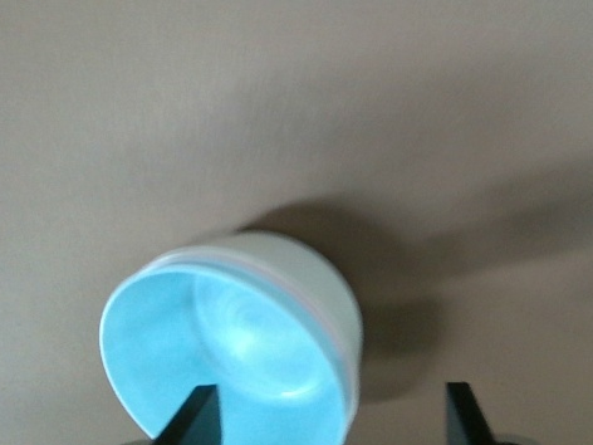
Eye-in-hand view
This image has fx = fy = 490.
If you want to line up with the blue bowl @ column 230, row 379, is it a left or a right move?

left

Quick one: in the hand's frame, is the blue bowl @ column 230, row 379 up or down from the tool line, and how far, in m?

down: 0.027

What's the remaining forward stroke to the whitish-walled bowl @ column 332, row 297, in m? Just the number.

0.045

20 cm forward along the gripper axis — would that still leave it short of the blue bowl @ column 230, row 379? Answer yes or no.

No.

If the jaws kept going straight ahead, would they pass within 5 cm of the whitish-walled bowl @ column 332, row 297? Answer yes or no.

Yes.

